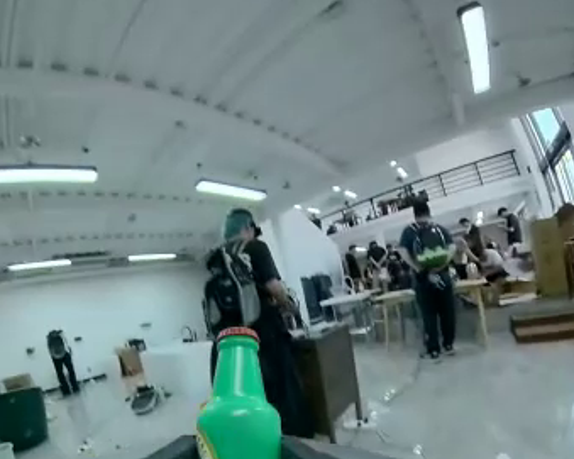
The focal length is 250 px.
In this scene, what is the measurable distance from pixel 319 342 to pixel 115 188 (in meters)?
3.25

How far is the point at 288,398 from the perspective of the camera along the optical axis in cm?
124.7

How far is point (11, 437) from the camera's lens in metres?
1.03

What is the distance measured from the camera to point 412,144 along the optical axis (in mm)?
3792

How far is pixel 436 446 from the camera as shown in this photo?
108.6 cm

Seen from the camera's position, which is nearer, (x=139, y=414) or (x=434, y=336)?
(x=139, y=414)

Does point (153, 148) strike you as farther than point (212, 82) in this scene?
Yes

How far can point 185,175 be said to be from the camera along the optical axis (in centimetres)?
344.0

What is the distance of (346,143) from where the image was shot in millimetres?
3842

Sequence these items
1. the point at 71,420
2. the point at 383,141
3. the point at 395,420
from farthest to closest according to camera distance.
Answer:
the point at 383,141, the point at 71,420, the point at 395,420

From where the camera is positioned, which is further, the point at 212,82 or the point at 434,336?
the point at 434,336

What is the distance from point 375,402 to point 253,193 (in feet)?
10.04

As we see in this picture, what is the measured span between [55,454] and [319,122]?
454.9cm

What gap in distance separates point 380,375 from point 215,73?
3246 mm

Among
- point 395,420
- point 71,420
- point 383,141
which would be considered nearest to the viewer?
point 395,420

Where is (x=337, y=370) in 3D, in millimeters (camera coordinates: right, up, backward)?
(352, -858, -1460)

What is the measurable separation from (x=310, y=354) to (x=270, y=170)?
124.41 inches

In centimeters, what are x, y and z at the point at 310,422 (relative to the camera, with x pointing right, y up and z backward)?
(19.4, -115.1, -128.5)

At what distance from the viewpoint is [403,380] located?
2.15 metres

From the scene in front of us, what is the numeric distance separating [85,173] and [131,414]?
9.005 feet

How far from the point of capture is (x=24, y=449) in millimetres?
1064

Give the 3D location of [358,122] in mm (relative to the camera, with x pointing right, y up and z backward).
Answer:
(909, 1372, -3388)

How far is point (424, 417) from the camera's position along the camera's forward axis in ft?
4.72
